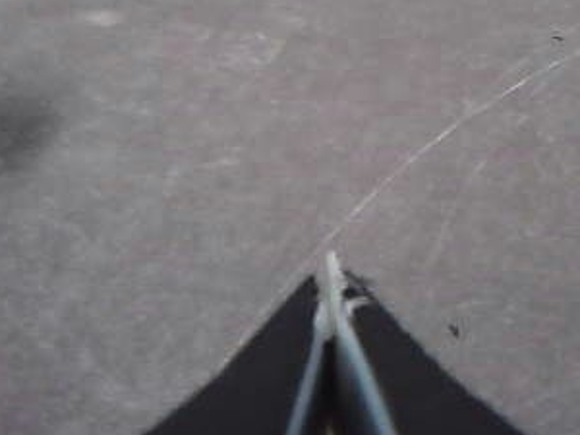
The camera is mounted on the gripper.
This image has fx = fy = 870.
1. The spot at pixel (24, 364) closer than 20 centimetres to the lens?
no
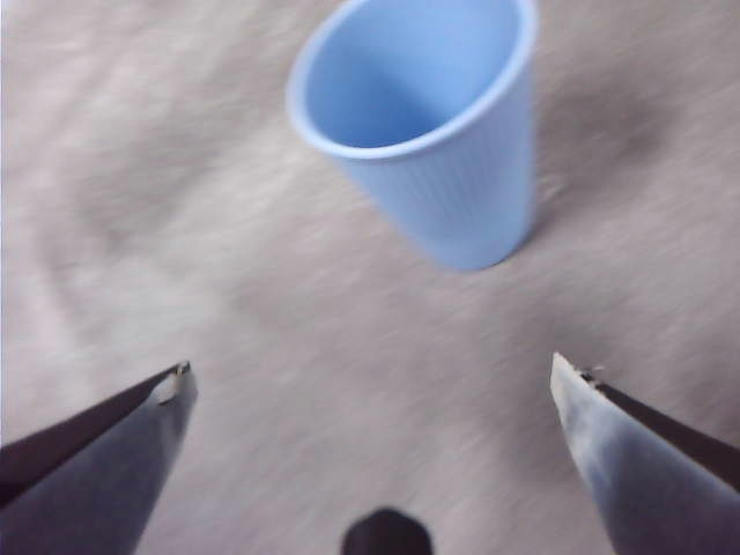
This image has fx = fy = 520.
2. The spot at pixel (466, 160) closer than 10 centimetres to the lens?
no
